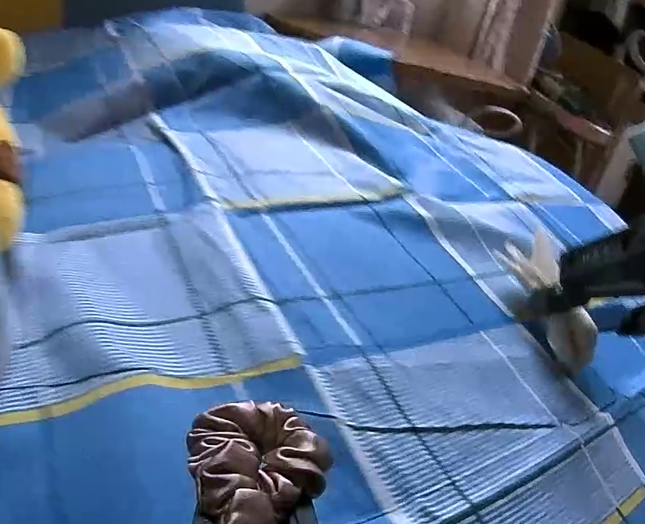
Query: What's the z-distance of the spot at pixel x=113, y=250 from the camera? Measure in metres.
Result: About 0.289m
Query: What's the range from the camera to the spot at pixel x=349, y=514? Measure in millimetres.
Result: About 178mm
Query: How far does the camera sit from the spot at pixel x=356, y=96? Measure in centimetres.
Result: About 58.1cm
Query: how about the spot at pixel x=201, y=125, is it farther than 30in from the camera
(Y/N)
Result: N
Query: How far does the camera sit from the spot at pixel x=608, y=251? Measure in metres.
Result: About 0.220m
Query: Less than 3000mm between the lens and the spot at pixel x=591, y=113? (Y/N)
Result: Y
